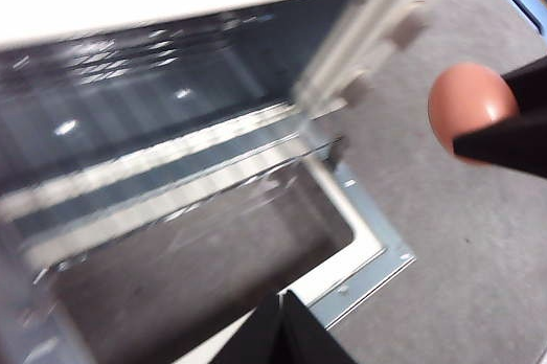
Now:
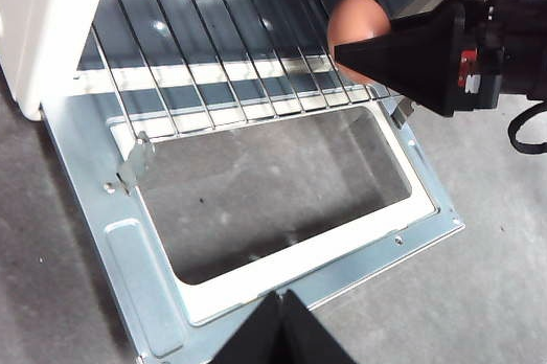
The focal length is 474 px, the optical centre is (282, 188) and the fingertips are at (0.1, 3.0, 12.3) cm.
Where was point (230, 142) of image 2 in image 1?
[164, 224]
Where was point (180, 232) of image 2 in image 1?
[117, 331]
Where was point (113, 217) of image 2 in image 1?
[31, 346]
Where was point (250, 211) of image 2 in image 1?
[191, 289]
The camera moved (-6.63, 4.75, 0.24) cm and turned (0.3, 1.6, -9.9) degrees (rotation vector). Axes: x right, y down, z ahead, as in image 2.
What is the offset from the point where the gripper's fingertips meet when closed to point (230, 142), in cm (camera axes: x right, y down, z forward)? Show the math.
Same point in image 1: (164, 224)
Lens distortion: small
With the camera's turn undone = (164, 224) rotated by (-0.3, -1.6, 9.9) degrees = (145, 205)
Parallax in x = 145 - 230 = -85 px
Pixels from centre = 145 - 282 = -137 px
Depth = (focal length · move right - pixels from centre · move ahead) / parallax = (474 · (-6.63) - (-137) · 0.24) / (-85) = (-3142.62 - (-32.88)) / (-85) = -3109.74 / (-85) = 36.6 cm
Right of the camera = (x - centre x) · depth / focal length = (230 - 282) · 36.6 / 474 = -4.0 cm
Down from the camera = (y - centre y) · depth / focal length = (142 - 188) · 36.6 / 474 = -3.6 cm
Offset = (right, down, depth) - fingertips = (-4.0, -3.6, 36.6) - (0.1, 3.0, 12.3) = (-4.1, -6.6, 24.3) cm
Is that point where the fingertips would close? no
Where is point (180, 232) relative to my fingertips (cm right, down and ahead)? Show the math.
Same point in image 1: (117, 331)
Lens distortion: small
With the camera's turn undone = (117, 331) rotated by (-0.3, -1.6, 9.9) degrees = (79, 303)
Parallax in x = 79 - 180 = -101 px
Pixels from centre = 79 - 282 = -203 px
Depth = (focal length · move right - pixels from centre · move ahead) / parallax = (474 · (-6.63) - (-203) · 0.24) / (-101) = (-3142.62 - (-48.72)) / (-101) = -3093.9 / (-101) = 30.6 cm
Right of the camera = (x - centre x) · depth / focal length = (180 - 282) · 30.6 / 474 = -6.6 cm
Down from the camera = (y - centre y) · depth / focal length = (232 - 188) · 30.6 / 474 = 2.8 cm
Offset = (right, down, depth) - fingertips = (-6.6, 2.8, 30.6) - (0.1, 3.0, 12.3) = (-6.7, -0.2, 18.3) cm
Is that point where the fingertips would close? no
